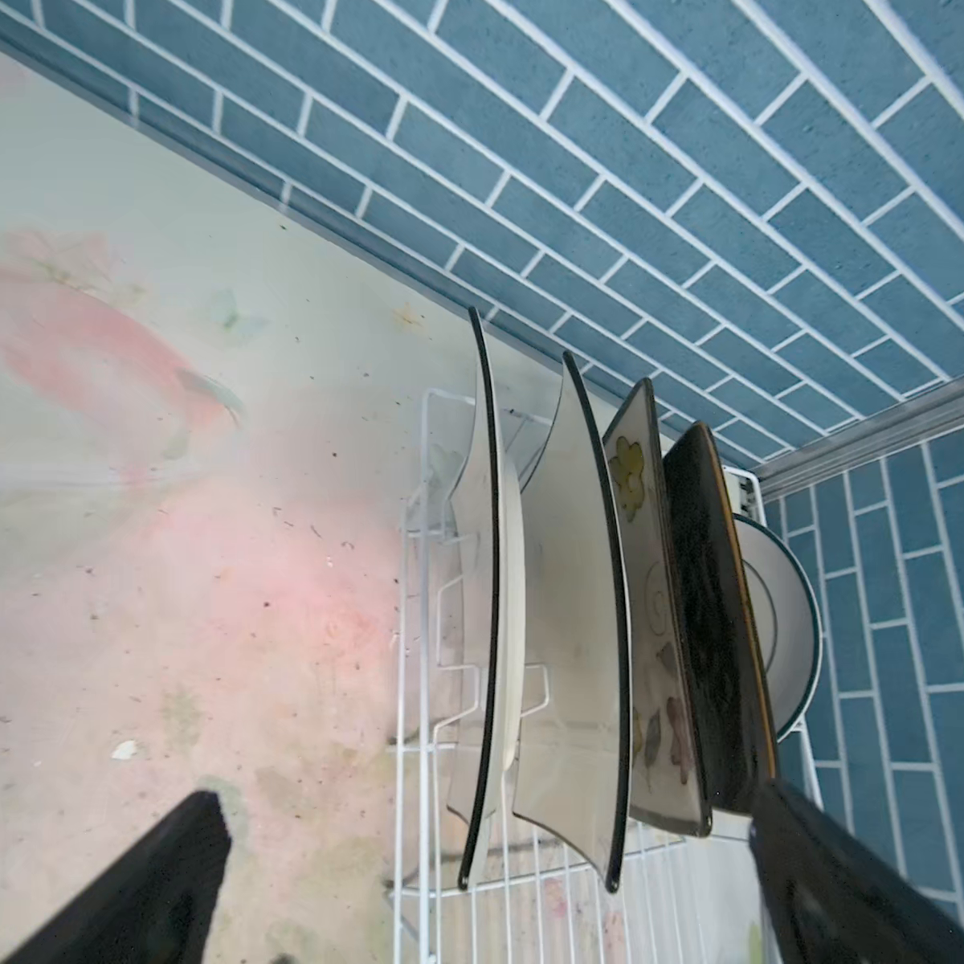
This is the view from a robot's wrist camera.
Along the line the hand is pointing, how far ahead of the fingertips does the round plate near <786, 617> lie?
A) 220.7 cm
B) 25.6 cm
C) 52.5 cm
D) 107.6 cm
B

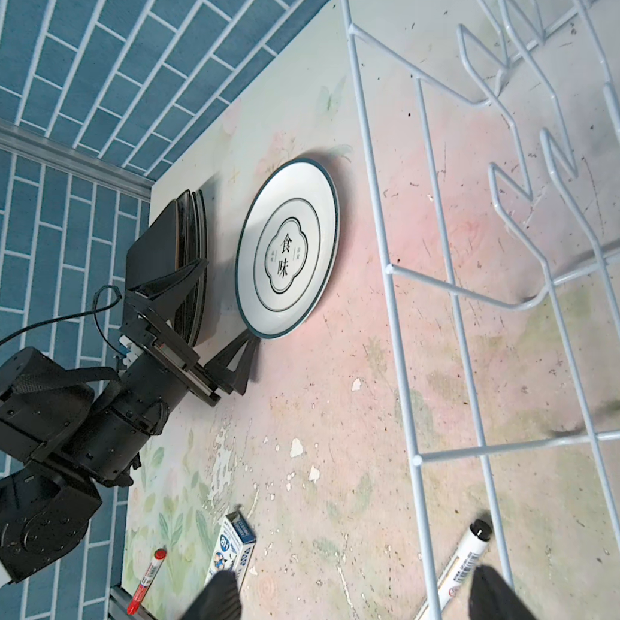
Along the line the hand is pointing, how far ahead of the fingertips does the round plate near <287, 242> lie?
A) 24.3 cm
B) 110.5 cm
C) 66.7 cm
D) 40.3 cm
D

